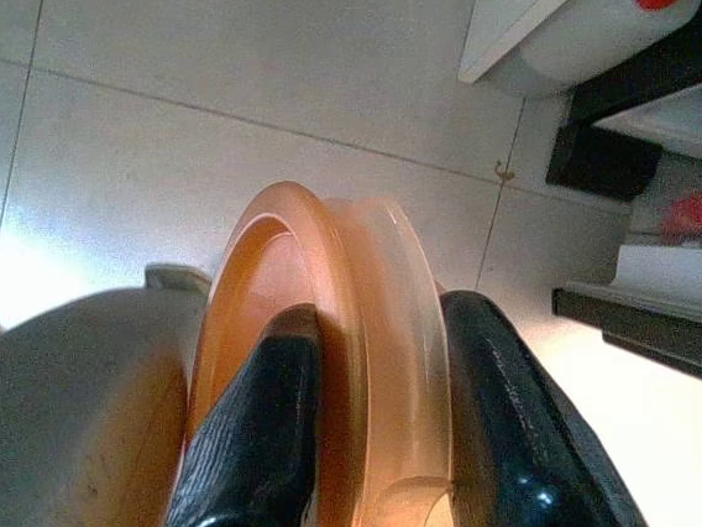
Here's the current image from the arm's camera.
[INFO] estimated depth of the translucent orange round plastic dish at (336, 349): 3 inches
